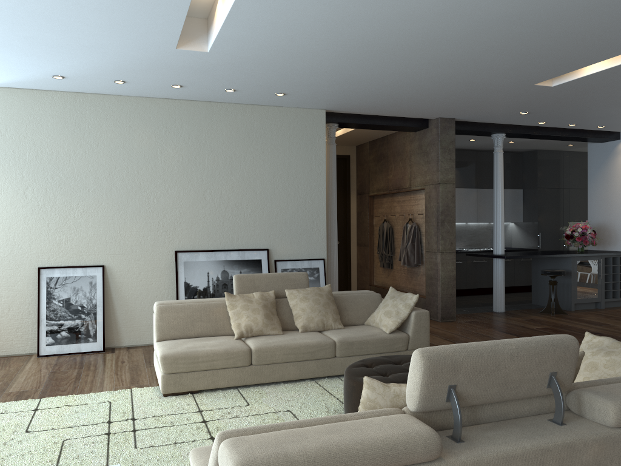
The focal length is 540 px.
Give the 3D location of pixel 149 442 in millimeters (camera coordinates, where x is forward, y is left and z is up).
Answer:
(3530, 1057, -1371)

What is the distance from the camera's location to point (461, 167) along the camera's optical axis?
36.6 ft

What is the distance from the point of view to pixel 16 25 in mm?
4154

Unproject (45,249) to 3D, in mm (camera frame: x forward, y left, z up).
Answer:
(6121, 3020, -183)

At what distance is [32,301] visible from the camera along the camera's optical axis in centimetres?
608

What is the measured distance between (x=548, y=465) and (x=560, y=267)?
7685 millimetres

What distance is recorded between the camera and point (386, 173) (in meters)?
9.44

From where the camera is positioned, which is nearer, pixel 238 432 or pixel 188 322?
pixel 238 432

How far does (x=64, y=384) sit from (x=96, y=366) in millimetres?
637

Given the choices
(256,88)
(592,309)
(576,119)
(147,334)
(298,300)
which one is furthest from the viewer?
(592,309)

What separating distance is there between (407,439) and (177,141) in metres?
5.45

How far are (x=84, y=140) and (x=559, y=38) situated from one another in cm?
506

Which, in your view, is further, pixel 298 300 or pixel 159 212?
pixel 159 212

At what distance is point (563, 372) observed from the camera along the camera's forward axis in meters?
2.30

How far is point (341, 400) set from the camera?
433cm

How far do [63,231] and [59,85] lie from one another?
1626 millimetres

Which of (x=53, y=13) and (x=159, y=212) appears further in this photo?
(x=159, y=212)

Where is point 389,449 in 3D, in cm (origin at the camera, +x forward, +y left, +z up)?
(182, -27, -73)

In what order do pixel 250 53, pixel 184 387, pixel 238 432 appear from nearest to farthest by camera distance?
pixel 238 432 < pixel 184 387 < pixel 250 53

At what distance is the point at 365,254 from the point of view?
1024cm

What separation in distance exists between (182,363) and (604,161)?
28.3 feet

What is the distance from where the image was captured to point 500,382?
2.19 metres

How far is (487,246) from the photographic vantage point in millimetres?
11827
